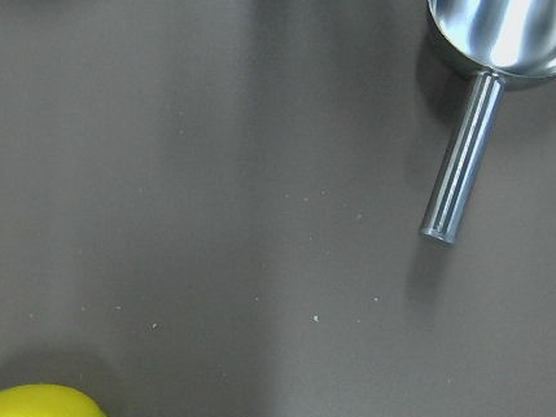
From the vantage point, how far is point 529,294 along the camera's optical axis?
0.36 m

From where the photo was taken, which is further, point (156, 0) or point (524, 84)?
point (156, 0)

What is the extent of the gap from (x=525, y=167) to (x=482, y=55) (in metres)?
0.07

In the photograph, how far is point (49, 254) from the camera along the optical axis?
0.37m

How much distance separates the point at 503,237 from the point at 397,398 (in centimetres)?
11.2

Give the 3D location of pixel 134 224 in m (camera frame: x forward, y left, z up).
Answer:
(0.366, 0.088, -0.010)

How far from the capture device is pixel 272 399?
358 millimetres

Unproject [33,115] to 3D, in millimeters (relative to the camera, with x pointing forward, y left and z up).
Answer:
(372, 156, 59)

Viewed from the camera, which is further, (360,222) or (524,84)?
(360,222)

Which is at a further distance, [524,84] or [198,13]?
[198,13]

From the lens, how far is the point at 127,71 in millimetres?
371

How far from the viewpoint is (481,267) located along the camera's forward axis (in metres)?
0.36

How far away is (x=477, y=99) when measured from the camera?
12.47 inches

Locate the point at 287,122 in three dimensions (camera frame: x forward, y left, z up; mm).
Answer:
(366, -6, 53)

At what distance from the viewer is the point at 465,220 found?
35.9 cm

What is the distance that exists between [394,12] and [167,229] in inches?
7.62

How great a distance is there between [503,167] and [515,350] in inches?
4.15

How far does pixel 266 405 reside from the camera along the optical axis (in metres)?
0.36

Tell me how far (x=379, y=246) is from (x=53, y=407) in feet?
0.66

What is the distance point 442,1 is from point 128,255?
23.5 cm

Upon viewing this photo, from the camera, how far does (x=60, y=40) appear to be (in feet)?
1.23
